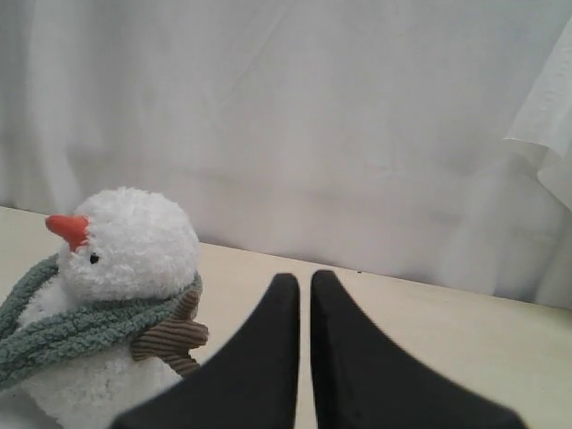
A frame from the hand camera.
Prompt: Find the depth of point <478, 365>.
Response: About 564 millimetres

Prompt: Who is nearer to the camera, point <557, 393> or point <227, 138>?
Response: Point <557, 393>

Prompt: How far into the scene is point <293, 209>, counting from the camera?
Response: About 731 millimetres

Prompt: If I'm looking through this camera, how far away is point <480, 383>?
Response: About 530 millimetres

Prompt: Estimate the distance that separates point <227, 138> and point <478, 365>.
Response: About 461 millimetres

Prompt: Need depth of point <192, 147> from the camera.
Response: About 702 millimetres

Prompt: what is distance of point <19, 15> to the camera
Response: About 635 millimetres

